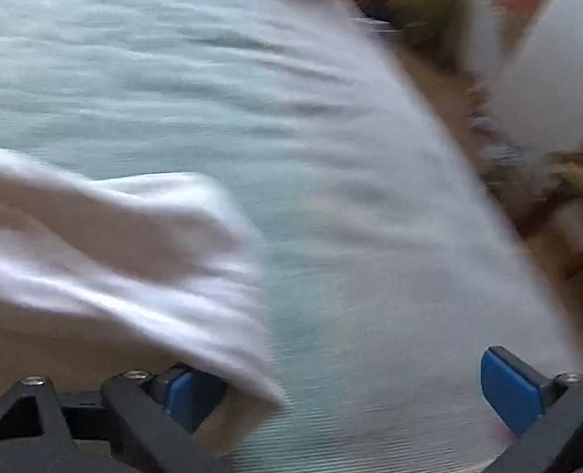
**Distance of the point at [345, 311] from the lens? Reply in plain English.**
Along the camera's viewing axis, the point at [345, 311] is 21.6 centimeters out.

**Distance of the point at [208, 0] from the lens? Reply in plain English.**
Along the camera's viewing axis, the point at [208, 0] is 41.1 centimeters out.

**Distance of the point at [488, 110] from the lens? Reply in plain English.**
Along the camera's viewing axis, the point at [488, 110] is 164.9 centimeters out.

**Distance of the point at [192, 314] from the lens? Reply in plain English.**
Along the camera's viewing axis, the point at [192, 314] is 11.9 centimeters out.

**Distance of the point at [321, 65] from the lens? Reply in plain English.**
Along the camera's viewing axis, the point at [321, 65] is 38.5 centimeters out.

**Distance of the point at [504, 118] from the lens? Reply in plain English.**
Along the camera's viewing axis, the point at [504, 118] is 156.9 centimeters out.

